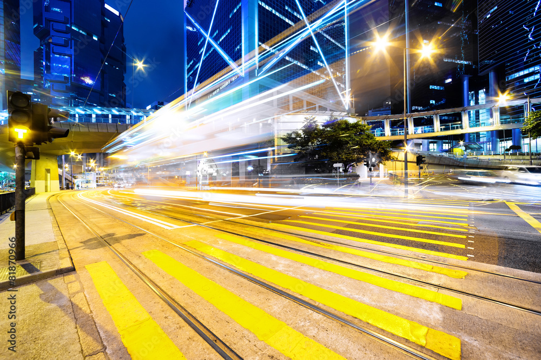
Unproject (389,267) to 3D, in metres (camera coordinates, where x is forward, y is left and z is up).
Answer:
(4.54, -2.53, -1.88)

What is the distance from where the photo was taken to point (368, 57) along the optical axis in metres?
68.0

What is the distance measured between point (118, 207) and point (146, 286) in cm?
1419

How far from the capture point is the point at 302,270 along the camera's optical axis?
14.7 ft

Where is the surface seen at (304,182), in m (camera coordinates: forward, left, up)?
(31.17, -4.95, -0.36)

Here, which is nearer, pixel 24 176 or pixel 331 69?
pixel 24 176

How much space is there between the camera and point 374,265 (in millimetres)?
4668

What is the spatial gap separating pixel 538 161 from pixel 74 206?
60.9 m

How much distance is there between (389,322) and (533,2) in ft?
329

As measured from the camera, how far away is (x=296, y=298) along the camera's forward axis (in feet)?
11.3

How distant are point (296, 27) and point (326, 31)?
1486 centimetres

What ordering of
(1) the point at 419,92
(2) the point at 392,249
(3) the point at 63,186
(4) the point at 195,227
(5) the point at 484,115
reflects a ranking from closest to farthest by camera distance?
(2) the point at 392,249 → (4) the point at 195,227 → (3) the point at 63,186 → (5) the point at 484,115 → (1) the point at 419,92

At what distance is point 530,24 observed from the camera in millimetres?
57781

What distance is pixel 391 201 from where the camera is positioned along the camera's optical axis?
50.2ft

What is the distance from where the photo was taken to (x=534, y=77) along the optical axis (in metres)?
56.3

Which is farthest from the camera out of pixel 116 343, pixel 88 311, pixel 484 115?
pixel 484 115

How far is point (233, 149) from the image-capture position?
27156 millimetres

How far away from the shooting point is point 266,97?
35.3 metres

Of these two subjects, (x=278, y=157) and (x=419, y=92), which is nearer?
(x=278, y=157)

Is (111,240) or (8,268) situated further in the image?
(111,240)

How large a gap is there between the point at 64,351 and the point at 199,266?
2.46m

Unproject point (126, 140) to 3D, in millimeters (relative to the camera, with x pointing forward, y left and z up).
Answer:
(31703, 21399, 5924)

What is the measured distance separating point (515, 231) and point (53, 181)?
55.0m
